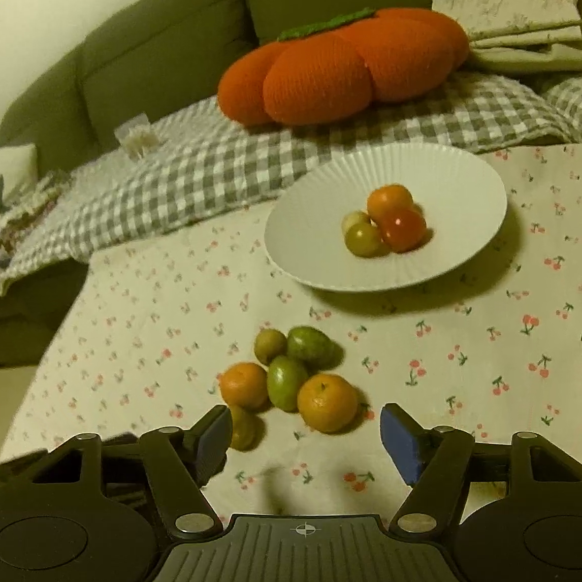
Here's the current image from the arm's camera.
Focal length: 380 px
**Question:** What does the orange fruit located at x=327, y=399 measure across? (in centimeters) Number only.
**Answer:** 3.6

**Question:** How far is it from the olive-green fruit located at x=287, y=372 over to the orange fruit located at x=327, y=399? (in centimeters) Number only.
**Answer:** 3.6

